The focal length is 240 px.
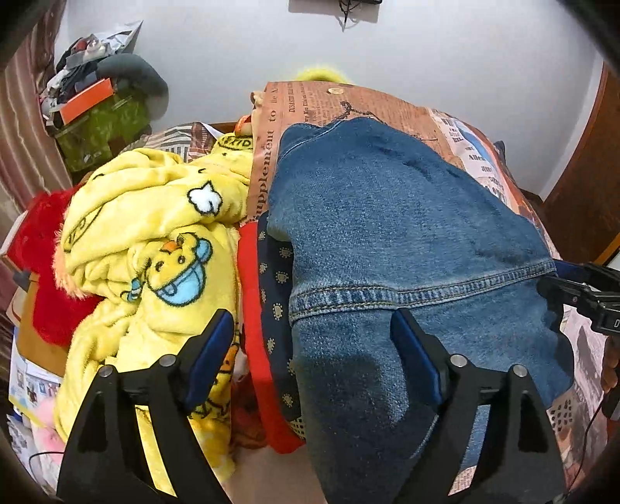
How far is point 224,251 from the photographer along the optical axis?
0.237 metres

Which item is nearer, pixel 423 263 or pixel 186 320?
pixel 423 263

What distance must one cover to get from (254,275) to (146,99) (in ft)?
4.758

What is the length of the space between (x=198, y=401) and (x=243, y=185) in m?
0.281

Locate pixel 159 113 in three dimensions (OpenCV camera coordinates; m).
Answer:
(-0.905, -0.811, 1.040)

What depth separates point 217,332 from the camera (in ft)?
0.300

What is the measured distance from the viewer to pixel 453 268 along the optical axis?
127 mm

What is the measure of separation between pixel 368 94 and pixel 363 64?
2.391ft

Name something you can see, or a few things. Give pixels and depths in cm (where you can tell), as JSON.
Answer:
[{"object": "blue denim garment", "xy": [388, 217], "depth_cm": 13.3}, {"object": "red fluffy cloth", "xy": [43, 271]}, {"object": "yellow cartoon-duck blanket", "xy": [155, 233], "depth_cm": 21.0}, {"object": "dark patterned cloth", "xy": [277, 295]}]

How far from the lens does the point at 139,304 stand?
0.678ft

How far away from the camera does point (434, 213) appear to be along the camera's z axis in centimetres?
14.2

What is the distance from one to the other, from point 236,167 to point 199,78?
1121mm

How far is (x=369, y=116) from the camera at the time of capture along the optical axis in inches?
16.41

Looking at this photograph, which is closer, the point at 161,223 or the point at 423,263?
the point at 423,263

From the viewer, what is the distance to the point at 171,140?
581 mm

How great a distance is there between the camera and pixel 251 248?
0.813 feet

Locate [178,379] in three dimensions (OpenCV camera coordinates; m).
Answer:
(-0.045, 0.044, 0.062)
